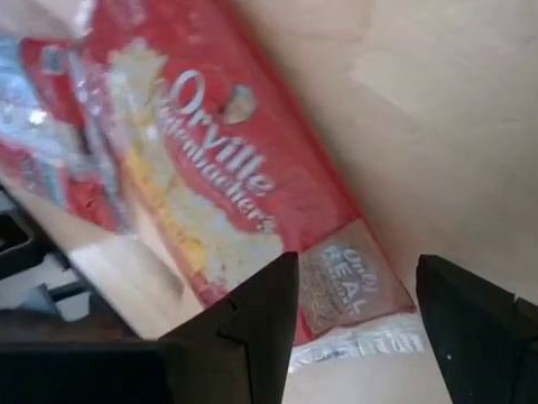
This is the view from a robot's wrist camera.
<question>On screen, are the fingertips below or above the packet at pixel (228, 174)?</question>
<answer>Below.</answer>
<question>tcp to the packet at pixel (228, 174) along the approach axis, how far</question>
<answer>Roughly 0.9 in.</answer>
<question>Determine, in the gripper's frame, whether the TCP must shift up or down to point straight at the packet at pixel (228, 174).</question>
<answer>Up.</answer>
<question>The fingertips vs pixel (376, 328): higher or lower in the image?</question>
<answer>Higher.</answer>
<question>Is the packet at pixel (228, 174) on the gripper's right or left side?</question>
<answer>Left.</answer>
